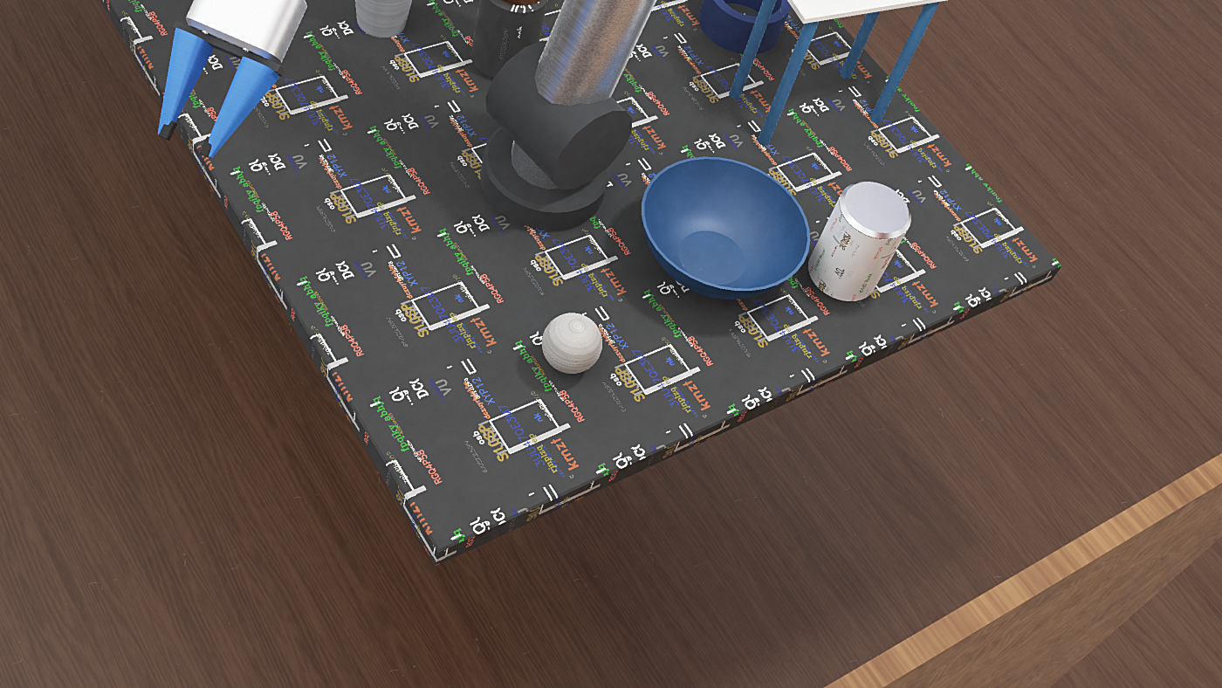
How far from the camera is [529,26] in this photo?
1.503 m

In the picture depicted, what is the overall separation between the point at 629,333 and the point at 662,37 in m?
0.434

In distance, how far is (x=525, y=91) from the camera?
136.9 centimetres

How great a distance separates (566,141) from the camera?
1347 mm

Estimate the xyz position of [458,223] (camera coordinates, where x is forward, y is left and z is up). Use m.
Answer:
(1.435, 0.153, 0.120)

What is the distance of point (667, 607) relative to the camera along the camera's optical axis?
1.935 metres

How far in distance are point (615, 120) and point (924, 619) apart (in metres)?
0.972

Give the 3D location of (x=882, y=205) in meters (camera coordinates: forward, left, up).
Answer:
(1.412, -0.267, 0.136)

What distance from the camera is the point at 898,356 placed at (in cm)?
227.4

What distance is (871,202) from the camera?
4.630 ft

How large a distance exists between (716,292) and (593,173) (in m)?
0.174

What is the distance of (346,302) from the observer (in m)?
1.352

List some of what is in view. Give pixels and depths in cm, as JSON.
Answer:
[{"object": "bowl", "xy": [724, 227], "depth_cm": 149.6}, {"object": "ball", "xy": [572, 343], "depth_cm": 131.3}]

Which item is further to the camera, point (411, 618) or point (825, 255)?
point (411, 618)

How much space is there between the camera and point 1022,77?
274.2cm

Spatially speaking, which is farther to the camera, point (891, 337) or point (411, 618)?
point (411, 618)

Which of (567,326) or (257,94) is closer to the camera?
(257,94)

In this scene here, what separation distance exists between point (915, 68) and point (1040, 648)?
1.548 m
